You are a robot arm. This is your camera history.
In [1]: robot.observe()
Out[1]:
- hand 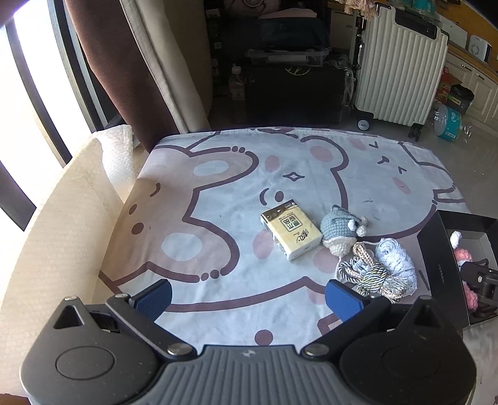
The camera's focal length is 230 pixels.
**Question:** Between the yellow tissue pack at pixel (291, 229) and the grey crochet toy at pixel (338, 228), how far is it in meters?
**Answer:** About 0.063 m

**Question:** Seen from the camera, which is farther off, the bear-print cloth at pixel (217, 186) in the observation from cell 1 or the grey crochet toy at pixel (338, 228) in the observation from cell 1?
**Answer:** The bear-print cloth

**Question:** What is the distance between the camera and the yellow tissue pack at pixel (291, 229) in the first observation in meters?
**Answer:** About 0.303 m

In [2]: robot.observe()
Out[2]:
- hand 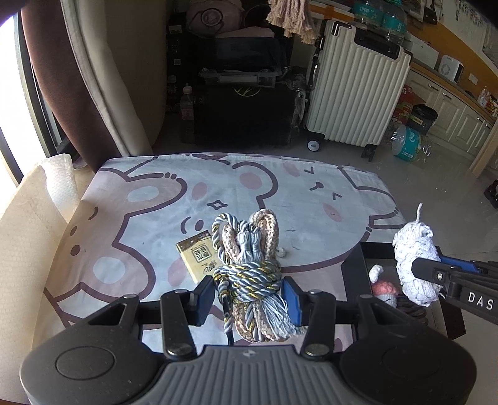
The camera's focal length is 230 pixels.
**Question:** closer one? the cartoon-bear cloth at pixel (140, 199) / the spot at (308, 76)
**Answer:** The cartoon-bear cloth at pixel (140, 199)

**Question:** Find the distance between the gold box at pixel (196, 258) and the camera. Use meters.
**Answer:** About 0.319 m

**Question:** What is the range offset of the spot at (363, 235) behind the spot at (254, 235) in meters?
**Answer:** About 0.256 m

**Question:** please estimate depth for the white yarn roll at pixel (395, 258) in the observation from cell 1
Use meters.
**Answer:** About 0.253 m

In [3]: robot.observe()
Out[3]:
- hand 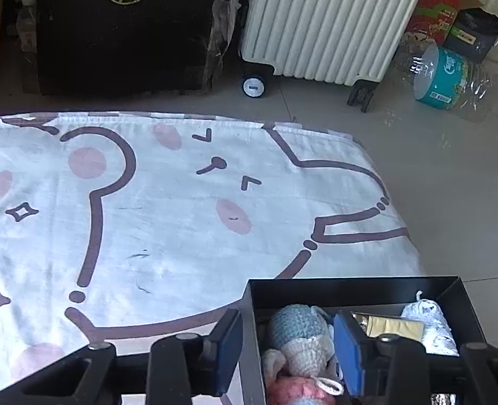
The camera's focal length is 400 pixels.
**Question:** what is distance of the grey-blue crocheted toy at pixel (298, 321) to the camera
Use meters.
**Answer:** About 0.284 m

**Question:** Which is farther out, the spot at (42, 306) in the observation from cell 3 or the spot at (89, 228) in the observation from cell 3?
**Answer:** The spot at (89, 228) in the observation from cell 3

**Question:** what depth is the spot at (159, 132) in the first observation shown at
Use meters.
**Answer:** About 0.477 m

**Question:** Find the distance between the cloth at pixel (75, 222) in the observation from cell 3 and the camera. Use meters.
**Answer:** About 0.367 m

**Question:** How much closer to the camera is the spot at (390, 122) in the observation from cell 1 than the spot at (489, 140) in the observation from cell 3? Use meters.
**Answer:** 0.217 m

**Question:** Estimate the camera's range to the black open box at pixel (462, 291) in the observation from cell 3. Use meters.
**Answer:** About 0.315 m

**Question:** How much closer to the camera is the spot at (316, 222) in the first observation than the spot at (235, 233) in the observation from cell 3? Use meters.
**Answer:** 0.058 m

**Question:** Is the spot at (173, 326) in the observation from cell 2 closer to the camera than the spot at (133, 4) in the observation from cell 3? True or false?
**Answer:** True

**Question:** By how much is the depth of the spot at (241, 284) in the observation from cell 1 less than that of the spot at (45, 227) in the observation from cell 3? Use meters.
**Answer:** 0.065 m

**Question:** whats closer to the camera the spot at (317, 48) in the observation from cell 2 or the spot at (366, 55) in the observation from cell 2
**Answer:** The spot at (366, 55) in the observation from cell 2

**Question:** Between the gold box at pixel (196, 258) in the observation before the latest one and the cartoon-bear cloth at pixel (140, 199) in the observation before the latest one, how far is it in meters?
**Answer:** About 0.194 m

